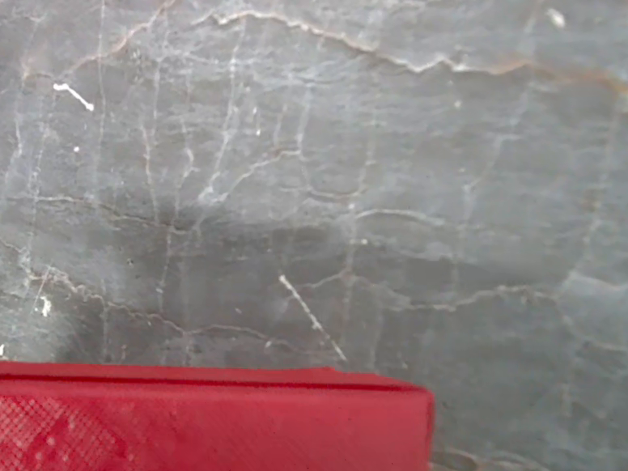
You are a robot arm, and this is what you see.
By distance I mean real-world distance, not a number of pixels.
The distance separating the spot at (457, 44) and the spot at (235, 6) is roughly 5.3cm.
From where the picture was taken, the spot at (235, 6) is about 14.8cm away.
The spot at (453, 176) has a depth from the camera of 13.9cm.
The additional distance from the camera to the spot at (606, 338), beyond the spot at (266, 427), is 5.4cm.
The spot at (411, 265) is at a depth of 13.7cm.
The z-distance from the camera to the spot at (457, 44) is 14.3cm.
